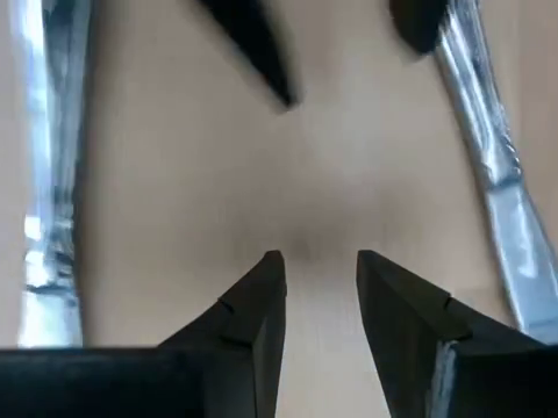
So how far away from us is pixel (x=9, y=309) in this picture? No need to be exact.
From the viewpoint of this photo, pixel (x=9, y=309) is 11 cm away.
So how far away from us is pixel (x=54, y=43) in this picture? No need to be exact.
From the viewpoint of this photo, pixel (x=54, y=43) is 10 cm away.
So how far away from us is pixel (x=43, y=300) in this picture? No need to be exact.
From the viewpoint of this photo, pixel (x=43, y=300) is 11 cm away.
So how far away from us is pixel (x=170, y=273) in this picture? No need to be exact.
From the viewpoint of this photo, pixel (x=170, y=273) is 11 cm away.
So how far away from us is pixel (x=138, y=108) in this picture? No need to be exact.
From the viewpoint of this photo, pixel (x=138, y=108) is 11 cm away.
